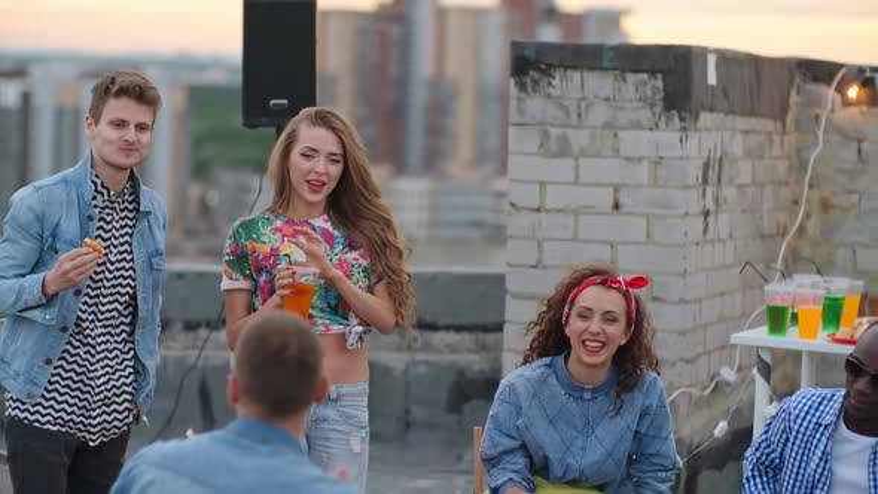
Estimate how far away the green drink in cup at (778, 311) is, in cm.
608.2
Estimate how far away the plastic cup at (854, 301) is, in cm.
617.6
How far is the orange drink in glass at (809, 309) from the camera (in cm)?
602.0
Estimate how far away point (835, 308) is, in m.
6.094
